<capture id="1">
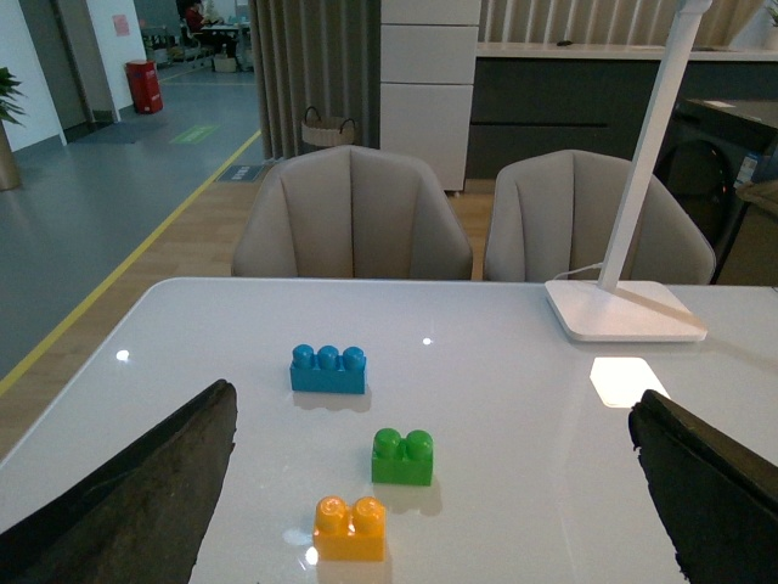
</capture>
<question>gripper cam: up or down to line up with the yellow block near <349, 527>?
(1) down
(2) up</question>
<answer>1</answer>
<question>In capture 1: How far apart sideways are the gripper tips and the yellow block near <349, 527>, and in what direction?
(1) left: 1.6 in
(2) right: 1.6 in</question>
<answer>1</answer>
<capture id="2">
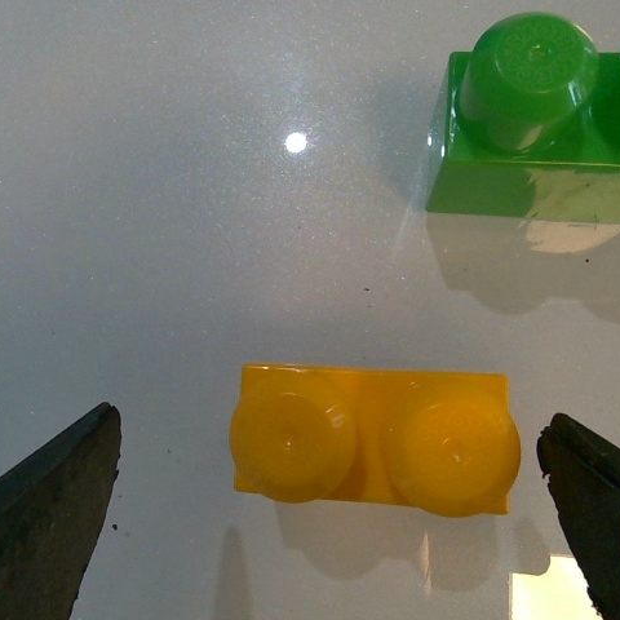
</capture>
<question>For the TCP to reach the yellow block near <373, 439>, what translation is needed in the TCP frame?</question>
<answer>right: 0.5 in, then down: 0.4 in, then forward: 0.3 in</answer>
